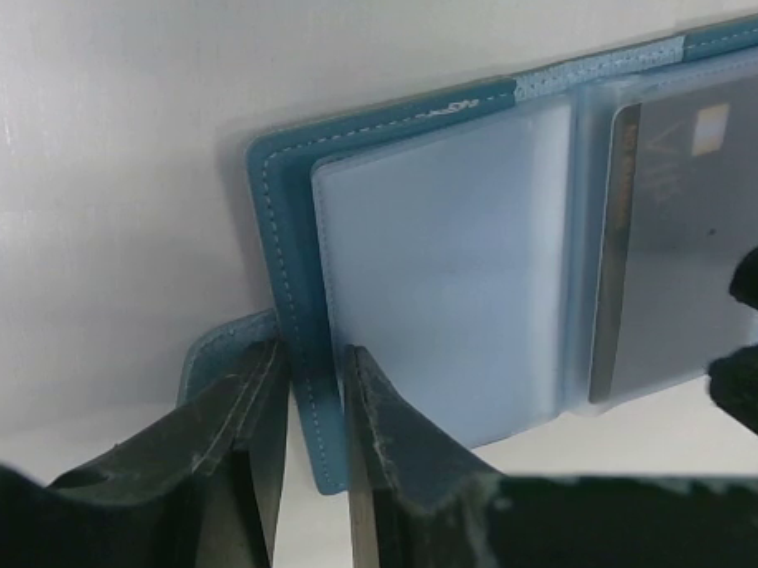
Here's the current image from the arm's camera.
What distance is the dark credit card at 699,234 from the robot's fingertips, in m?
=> About 0.103 meters from the dark credit card at 699,234.
